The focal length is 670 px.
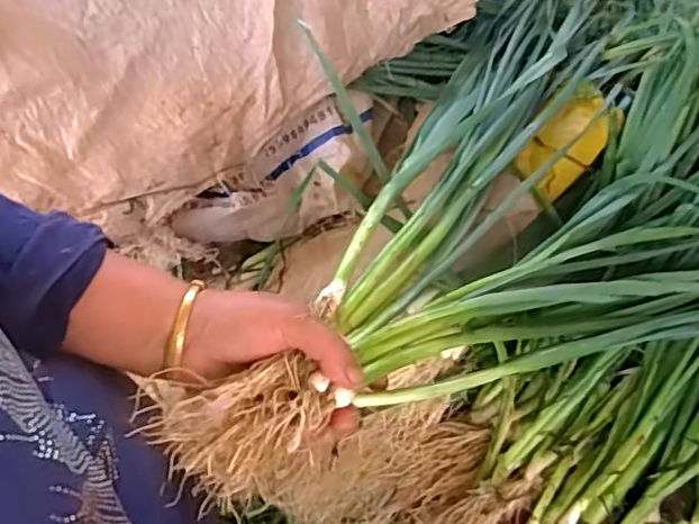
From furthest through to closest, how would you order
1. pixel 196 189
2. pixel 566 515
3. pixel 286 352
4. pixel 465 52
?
1. pixel 465 52
2. pixel 196 189
3. pixel 566 515
4. pixel 286 352

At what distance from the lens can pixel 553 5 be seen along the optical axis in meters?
0.768

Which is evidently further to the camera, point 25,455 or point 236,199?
point 236,199

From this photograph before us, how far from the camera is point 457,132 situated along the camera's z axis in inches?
21.69

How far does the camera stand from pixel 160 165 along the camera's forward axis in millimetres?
606

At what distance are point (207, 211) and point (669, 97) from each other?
42.9 cm

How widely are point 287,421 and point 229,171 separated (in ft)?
1.034

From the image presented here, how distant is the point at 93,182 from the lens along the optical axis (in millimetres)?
592

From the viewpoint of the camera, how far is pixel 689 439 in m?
0.556

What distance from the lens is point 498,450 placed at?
0.547 m

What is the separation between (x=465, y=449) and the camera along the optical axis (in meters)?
0.556

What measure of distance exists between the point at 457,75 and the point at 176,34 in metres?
0.272

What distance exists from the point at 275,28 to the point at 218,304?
0.337 m

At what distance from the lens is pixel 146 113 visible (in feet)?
1.987

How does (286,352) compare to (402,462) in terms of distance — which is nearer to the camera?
(286,352)

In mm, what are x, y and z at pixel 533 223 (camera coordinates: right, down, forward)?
(161, -34, 586)

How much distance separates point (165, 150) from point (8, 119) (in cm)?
13.3

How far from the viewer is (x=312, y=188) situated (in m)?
0.652

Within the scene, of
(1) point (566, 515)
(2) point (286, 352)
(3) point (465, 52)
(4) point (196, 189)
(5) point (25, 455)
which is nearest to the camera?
(5) point (25, 455)

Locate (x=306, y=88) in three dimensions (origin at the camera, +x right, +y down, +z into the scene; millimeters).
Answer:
(-41, -166, 639)

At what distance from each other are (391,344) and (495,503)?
18.9 centimetres

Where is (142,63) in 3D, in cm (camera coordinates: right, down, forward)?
(-18.9, -18.1, 61.1)

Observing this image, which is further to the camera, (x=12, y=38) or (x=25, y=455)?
(x=12, y=38)
